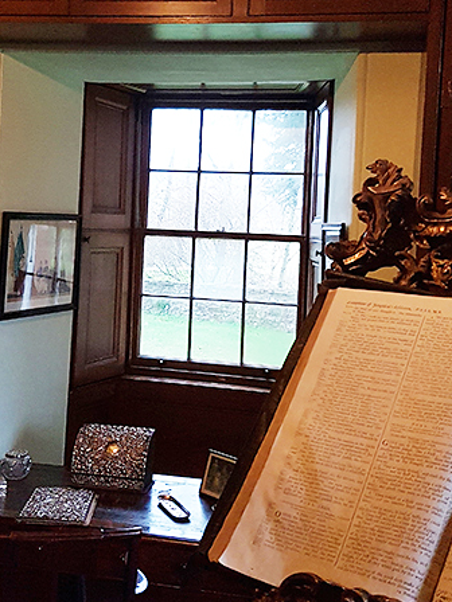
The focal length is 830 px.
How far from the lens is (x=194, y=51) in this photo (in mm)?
2999

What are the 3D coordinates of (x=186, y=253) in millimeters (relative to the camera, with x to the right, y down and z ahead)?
(-220, -265, 4547)

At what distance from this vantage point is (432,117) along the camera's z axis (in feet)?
8.23

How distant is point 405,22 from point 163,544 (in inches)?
71.7

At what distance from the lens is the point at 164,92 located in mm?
4418

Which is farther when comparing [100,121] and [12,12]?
[100,121]

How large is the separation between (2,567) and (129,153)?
2.67 metres

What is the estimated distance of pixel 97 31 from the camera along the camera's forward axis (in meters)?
2.77

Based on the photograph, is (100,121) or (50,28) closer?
(50,28)

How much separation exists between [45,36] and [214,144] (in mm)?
1653

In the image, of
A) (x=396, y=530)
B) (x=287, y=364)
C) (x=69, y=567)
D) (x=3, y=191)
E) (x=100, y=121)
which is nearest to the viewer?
(x=396, y=530)

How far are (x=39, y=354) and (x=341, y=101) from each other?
1714 mm

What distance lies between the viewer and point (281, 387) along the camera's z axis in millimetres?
1395

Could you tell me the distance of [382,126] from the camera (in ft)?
9.49

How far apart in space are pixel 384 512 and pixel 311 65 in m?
2.37

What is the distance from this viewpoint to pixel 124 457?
317 cm

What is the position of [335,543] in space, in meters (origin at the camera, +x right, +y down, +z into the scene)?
(0.15, 0.33, 1.18)

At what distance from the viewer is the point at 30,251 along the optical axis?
346 cm

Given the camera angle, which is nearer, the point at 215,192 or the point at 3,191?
the point at 3,191

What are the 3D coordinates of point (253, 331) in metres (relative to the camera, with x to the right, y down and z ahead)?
(0.15, 0.16, 4.47)

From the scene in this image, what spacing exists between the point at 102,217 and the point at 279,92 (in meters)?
1.13

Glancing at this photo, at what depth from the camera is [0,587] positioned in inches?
110

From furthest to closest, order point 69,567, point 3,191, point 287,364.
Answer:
point 3,191 → point 69,567 → point 287,364
